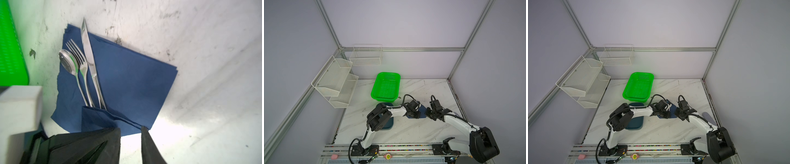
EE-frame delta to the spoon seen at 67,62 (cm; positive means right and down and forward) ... -10.7, -3.9, 9.8
